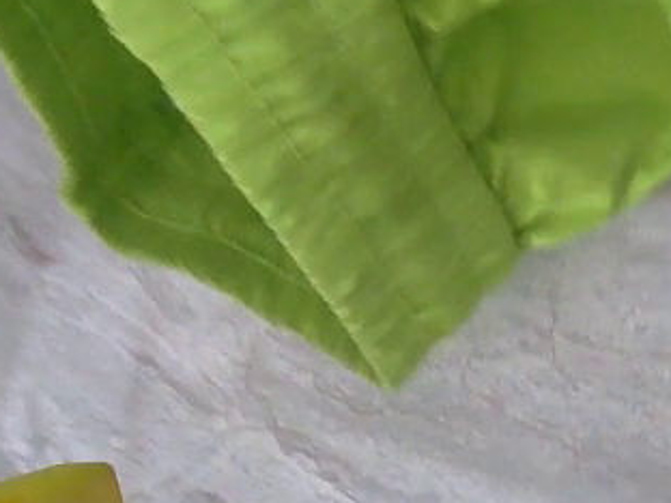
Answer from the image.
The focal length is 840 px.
* **lens-to-point (661, 233) distance:** 211 mm
* **nearer the camera, point (598, 248) or point (196, 314):** Point (598, 248)
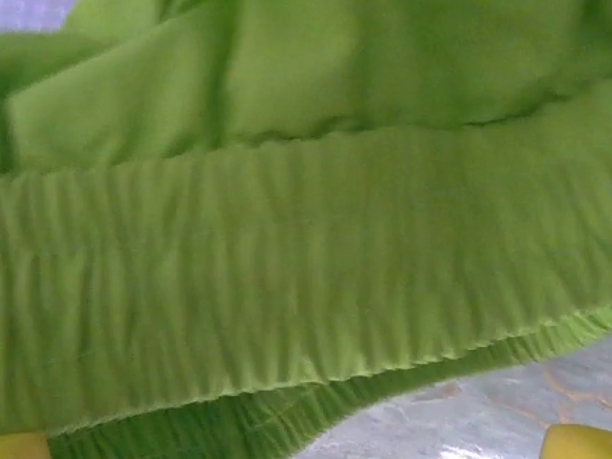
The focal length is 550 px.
* **lens-to-point (427, 200) distance:** 101 mm
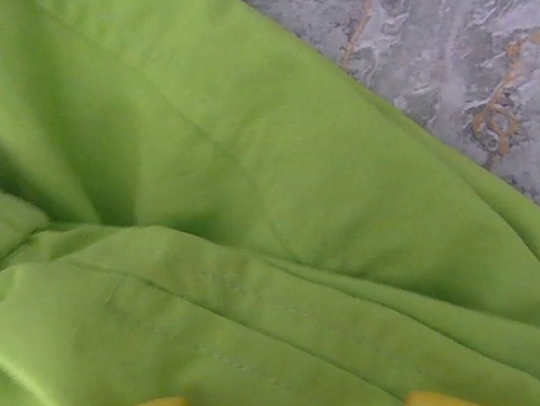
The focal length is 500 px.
* **lens-to-point (427, 118) distance:** 118 mm
